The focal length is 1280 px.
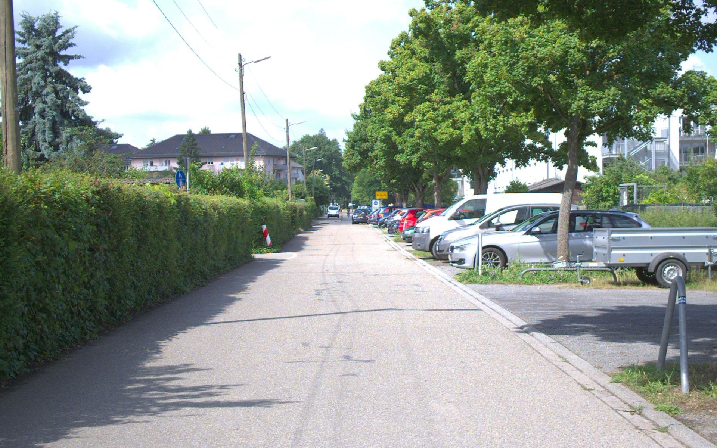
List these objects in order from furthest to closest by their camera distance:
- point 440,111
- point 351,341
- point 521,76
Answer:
point 440,111
point 521,76
point 351,341

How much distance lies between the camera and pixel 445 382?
10830 mm

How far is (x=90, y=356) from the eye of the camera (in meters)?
12.3

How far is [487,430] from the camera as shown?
8.62m

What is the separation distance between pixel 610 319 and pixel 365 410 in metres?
8.04

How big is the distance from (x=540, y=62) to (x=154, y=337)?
38.4 ft

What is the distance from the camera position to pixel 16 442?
26.4 ft

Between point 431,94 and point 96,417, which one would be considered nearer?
point 96,417

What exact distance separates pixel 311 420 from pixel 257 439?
2.49 feet

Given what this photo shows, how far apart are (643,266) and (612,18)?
865 cm

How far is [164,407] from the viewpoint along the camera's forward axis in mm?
9376

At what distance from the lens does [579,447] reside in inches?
319

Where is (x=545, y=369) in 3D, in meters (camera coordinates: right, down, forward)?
(1.73, 1.37, 11.69)

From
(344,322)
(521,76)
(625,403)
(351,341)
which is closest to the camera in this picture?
(625,403)

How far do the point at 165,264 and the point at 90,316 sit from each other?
4695mm

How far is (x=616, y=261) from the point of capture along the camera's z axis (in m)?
23.0

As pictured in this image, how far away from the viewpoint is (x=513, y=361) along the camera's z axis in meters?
12.4

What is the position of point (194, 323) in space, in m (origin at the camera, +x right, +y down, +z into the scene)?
(-2.00, 1.28, 15.84)

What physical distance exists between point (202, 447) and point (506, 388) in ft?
11.4

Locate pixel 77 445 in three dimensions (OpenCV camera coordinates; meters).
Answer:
(-1.73, 1.40, 7.94)

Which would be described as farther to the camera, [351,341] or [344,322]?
[344,322]

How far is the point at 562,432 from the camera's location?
8616 millimetres

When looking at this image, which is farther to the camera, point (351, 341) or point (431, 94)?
point (431, 94)
